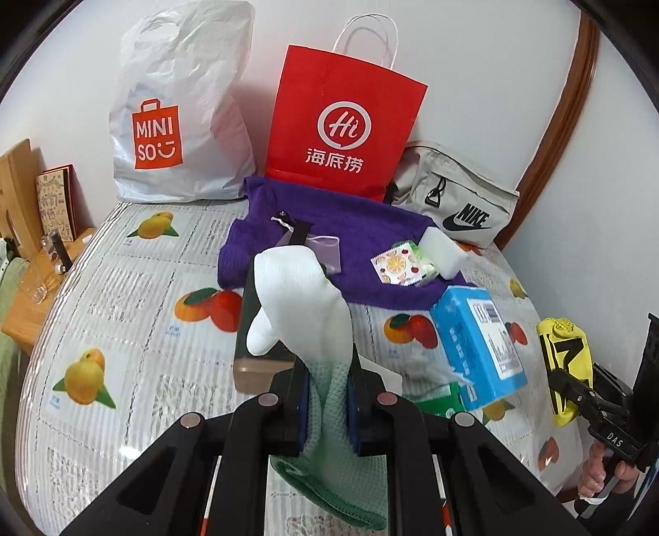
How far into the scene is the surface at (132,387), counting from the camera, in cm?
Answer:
17.2 centimetres
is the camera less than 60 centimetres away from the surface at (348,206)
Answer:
yes
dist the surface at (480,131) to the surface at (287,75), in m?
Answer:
0.480 metres
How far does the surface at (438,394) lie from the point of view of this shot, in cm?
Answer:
25.6 centimetres
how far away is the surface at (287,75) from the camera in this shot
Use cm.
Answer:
27.3 centimetres
